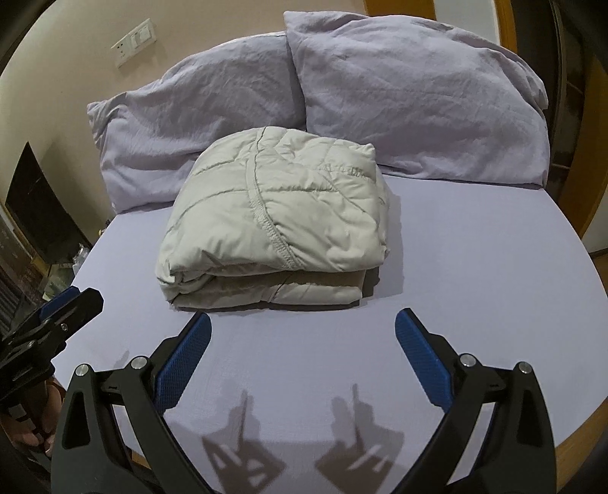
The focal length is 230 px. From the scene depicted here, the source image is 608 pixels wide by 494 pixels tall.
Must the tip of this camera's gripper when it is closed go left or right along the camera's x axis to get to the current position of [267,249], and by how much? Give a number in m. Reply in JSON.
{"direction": "left", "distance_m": 0.034}

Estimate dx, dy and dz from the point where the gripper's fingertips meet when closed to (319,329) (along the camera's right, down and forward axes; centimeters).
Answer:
(1.5, 5.0, 10.6)

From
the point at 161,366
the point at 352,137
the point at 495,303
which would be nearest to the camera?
the point at 161,366

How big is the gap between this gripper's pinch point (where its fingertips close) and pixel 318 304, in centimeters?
12.1

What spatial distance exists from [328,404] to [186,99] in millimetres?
541

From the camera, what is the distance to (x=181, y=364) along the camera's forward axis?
76 millimetres

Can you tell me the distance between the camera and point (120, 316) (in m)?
0.286

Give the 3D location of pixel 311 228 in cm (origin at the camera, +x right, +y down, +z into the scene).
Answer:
(0.7, -1.7, 21.5)

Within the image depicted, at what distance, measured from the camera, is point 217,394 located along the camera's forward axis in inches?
7.81

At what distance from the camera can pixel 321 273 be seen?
23.7 centimetres

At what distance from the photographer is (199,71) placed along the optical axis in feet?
1.051

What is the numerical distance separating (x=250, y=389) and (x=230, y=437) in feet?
0.192

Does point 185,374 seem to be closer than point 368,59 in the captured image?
Yes

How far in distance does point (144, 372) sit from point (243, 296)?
0.192 metres

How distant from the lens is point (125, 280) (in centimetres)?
34.3

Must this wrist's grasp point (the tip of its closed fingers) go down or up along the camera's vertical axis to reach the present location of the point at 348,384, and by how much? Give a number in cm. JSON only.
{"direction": "down", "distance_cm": 9.2}

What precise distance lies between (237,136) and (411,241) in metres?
0.309

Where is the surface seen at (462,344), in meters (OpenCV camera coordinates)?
(0.162, 0.100, 0.184)

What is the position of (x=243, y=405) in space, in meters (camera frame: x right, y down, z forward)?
(-0.060, 0.157, 0.188)

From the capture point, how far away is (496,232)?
0.266 metres

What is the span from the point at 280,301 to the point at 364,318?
9.3 centimetres

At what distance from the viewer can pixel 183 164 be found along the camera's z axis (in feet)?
1.477

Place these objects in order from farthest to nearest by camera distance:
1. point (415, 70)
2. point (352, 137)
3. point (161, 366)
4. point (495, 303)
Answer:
point (352, 137), point (415, 70), point (495, 303), point (161, 366)

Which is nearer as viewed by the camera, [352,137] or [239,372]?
[239,372]

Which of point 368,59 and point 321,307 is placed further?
point 368,59

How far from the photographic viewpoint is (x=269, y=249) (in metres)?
0.212

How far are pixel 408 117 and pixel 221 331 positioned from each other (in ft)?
1.378
